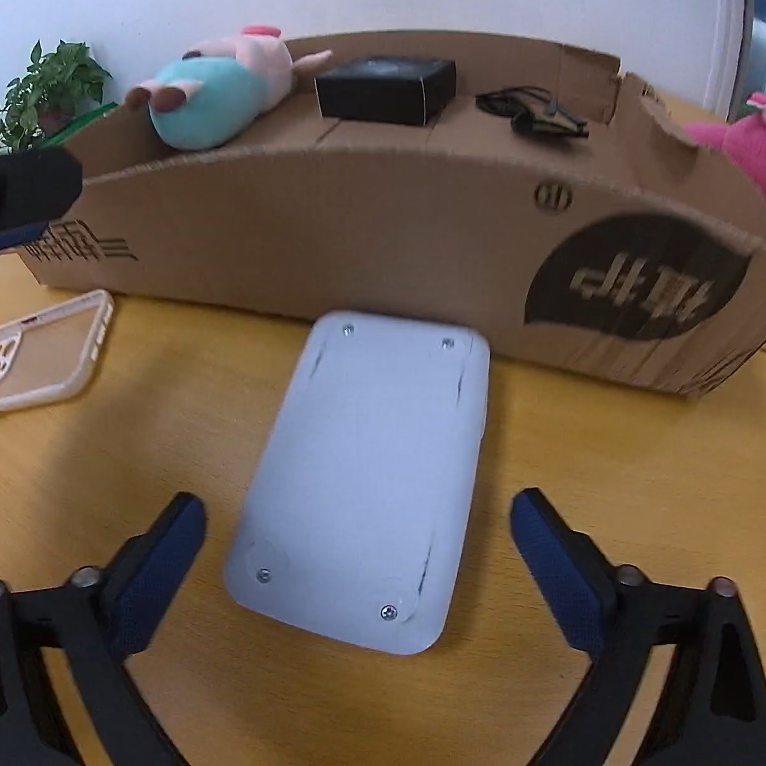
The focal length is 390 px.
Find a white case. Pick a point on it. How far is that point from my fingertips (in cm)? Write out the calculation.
Where the fingertips would meet: at (359, 489), depth ≈ 12.9 cm
White case: at (350, 532), depth ≈ 10.0 cm
Ahead = object depth − fingertip depth = 10.0 − 12.9 = -2.9 cm
Right of the fingertips ≈ -0.3 cm
Down from the fingertips ≈ 0.4 cm
Straight-line distance = √(ahead² + right² + down²) = √((-2.9)² + (-0.3)² + 0.4²) = 2.9 cm
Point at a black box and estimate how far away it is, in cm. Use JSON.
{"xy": [375, 89], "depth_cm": 25.4}
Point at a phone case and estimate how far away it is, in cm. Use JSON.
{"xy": [40, 357], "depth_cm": 19.1}
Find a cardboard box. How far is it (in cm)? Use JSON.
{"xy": [626, 255], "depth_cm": 8.3}
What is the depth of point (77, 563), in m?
0.12
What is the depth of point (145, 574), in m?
0.07
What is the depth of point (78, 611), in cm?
5.2
